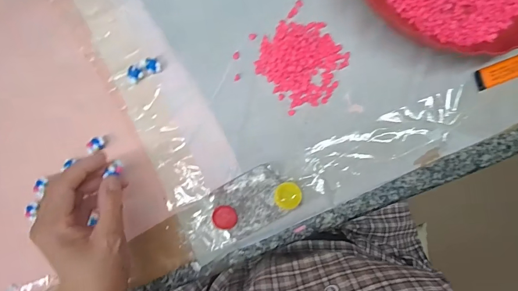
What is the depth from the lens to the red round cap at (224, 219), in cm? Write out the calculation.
Opposite edges: (211, 217), (238, 217)
True span across the line of sight ≈ 2.9 cm
Span in pixels = 238 - 211 = 27 px
Focal length ≈ 340 px
Distance = focal length × true span / span in pixels = 340 × 2.9 / 27 = 36.5 cm
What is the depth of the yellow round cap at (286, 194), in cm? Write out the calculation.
Opposite edges: (288, 181), (288, 210)
True span across the line of sight ≈ 3.2 cm
Span in pixels = 210 - 181 = 29 px
Distance = focal length × true span / span in pixels = 340 × 3.2 / 29 = 37.5 cm
